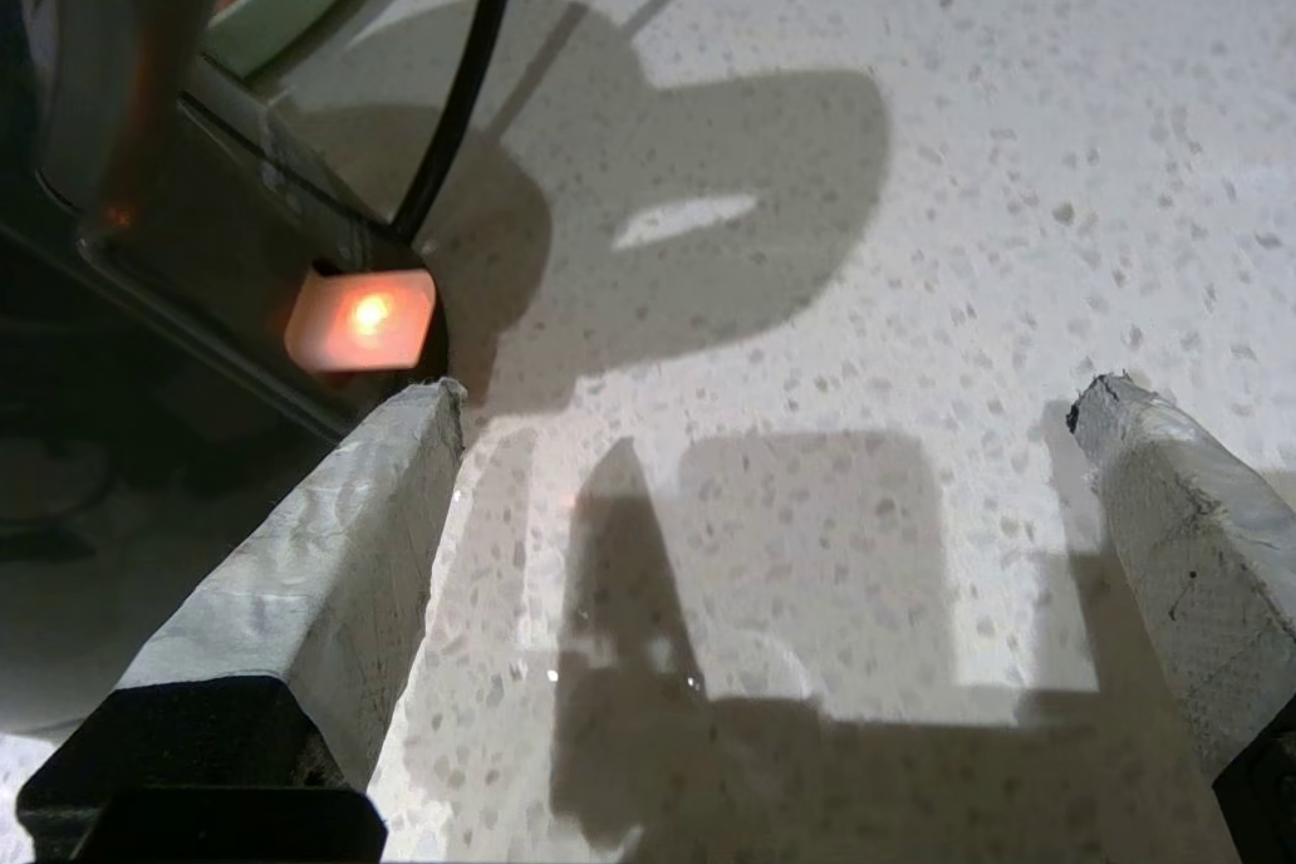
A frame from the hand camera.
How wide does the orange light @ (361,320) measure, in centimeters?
2.5cm

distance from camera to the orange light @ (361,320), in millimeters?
142mm

